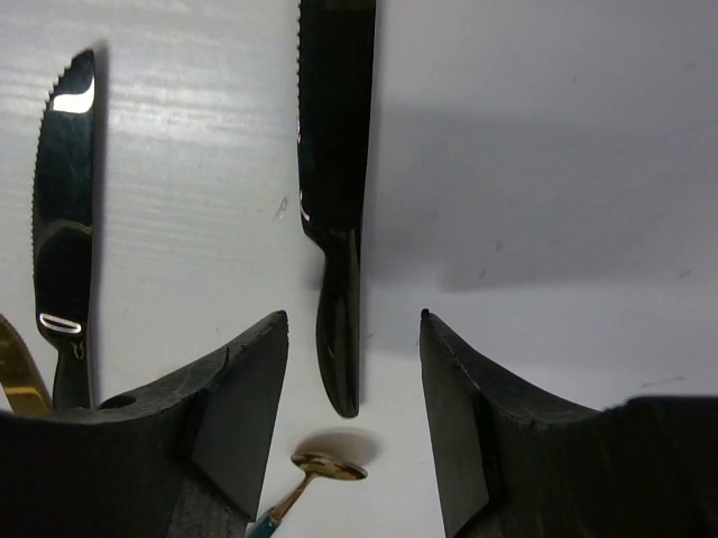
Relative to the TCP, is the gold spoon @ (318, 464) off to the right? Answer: No
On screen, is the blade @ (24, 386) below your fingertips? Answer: Yes
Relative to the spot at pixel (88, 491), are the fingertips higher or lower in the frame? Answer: Higher
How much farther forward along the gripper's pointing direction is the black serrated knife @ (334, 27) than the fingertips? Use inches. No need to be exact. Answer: 1 inch
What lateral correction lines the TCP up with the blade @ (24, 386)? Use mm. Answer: 150 millimeters left
